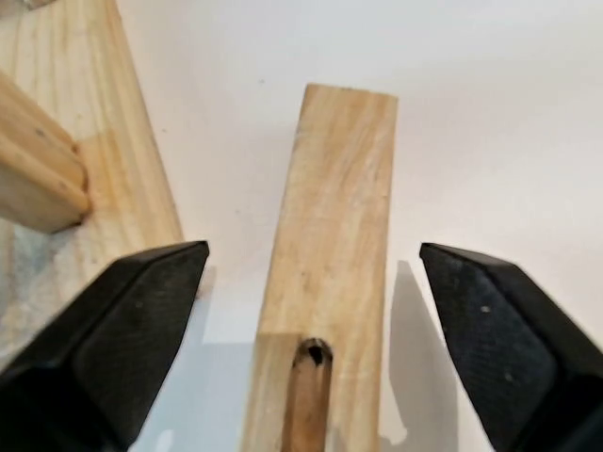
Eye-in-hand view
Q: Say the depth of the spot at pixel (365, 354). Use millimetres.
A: 72mm from the camera.
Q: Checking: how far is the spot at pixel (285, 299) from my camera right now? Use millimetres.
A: The spot at pixel (285, 299) sits about 82mm away.
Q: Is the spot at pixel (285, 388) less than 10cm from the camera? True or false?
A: true
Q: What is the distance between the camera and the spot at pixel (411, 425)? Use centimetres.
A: Roughly 9.2cm from the viewpoint.
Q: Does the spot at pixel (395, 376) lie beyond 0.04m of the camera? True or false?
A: true
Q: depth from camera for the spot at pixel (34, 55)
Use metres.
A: Roughly 0.159m from the viewpoint.
